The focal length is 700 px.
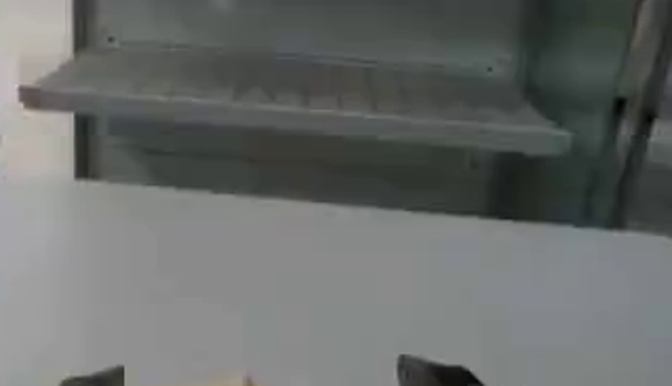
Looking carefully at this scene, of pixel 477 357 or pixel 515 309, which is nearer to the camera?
pixel 477 357

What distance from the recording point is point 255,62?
4.565 ft

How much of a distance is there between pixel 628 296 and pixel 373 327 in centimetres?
19.8

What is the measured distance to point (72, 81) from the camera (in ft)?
3.808

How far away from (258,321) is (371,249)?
140mm

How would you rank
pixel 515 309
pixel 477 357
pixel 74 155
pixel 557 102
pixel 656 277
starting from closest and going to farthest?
pixel 477 357
pixel 515 309
pixel 656 277
pixel 557 102
pixel 74 155

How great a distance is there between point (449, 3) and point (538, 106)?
0.922 ft

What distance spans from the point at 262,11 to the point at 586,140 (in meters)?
0.672

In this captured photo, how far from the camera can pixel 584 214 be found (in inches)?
43.32

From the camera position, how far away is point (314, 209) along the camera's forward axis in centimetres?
60.0

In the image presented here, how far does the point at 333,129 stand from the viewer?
3.696 feet

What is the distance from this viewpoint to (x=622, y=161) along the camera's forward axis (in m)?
1.044

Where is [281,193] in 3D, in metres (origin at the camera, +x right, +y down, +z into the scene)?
(-0.123, 0.001, 1.520)

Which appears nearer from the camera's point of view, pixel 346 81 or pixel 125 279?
pixel 125 279

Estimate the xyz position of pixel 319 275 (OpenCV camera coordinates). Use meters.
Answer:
(-0.013, 0.058, 0.487)

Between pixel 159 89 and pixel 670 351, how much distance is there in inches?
36.00

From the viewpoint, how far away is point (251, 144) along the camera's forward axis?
1.494 meters

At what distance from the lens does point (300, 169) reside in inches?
59.41

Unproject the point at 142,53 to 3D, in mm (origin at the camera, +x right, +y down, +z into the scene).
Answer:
(-387, -275, 1366)

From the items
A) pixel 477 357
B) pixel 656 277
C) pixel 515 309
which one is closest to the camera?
pixel 477 357

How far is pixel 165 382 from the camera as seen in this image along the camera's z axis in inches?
14.03

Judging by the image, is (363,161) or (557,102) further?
(363,161)

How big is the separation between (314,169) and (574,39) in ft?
1.832
